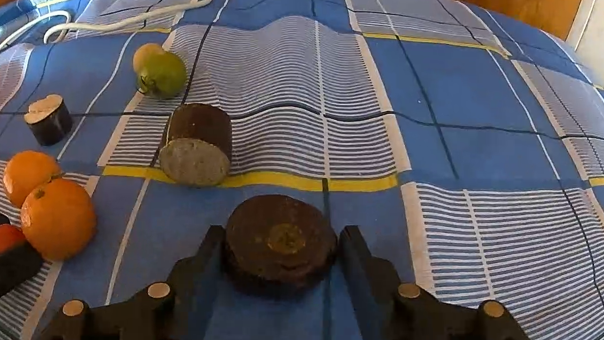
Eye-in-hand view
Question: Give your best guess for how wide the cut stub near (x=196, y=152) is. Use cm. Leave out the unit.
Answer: 3.1

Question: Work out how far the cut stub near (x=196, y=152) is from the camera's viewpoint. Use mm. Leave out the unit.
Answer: 125

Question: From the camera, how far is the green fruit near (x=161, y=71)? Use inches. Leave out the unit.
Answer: 6.8

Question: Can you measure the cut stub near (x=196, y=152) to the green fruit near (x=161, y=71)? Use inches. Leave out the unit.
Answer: 3.2

